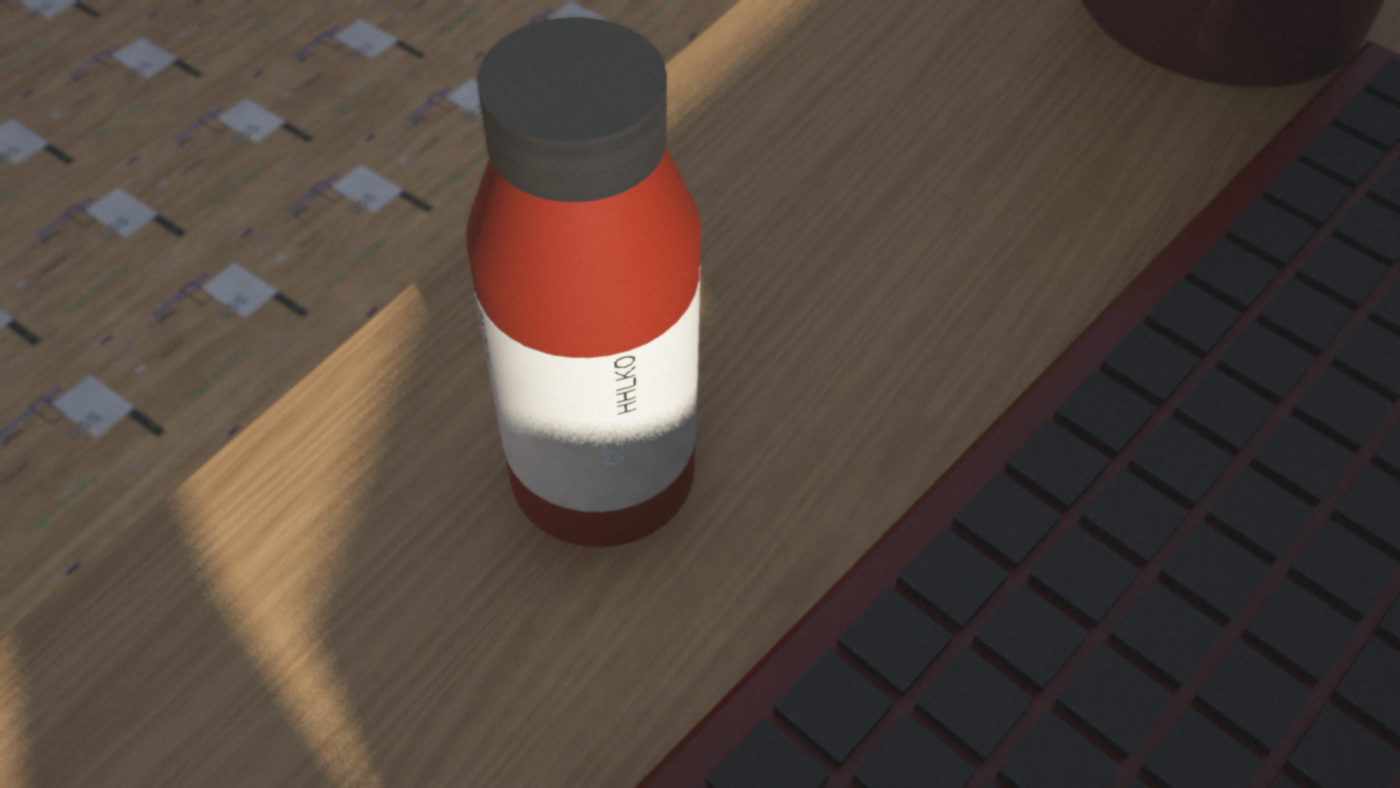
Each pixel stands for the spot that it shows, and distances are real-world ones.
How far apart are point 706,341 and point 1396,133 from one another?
0.632 ft

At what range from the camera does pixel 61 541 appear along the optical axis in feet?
3.822

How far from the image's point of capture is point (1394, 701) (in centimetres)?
24.6

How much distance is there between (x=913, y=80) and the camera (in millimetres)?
377

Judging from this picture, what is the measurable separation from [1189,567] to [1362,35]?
8.09 inches

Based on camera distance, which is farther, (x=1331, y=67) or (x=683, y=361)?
(x=1331, y=67)

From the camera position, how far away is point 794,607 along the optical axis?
0.900ft

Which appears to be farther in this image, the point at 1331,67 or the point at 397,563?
the point at 1331,67

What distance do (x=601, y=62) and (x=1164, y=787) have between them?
164 millimetres

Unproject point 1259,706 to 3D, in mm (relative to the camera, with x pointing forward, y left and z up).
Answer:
(245, -106, -59)

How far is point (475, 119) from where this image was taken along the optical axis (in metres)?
1.510

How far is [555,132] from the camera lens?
0.197 meters

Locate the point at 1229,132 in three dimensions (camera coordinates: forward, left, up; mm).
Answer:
(366, -150, 74)

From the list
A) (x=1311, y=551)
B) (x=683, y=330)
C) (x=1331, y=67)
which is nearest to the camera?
(x=683, y=330)

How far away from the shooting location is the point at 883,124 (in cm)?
36.5

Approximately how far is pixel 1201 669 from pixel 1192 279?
103mm

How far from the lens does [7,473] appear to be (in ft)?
3.960

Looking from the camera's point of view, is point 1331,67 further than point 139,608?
Yes

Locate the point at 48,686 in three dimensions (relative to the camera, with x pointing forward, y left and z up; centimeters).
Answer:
(26.1, 13.1, -5.9)

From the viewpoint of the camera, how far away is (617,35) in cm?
21.1

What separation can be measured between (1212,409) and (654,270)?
0.461 ft

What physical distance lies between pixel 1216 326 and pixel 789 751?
146 mm

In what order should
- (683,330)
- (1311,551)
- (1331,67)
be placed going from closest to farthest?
(683,330) → (1311,551) → (1331,67)
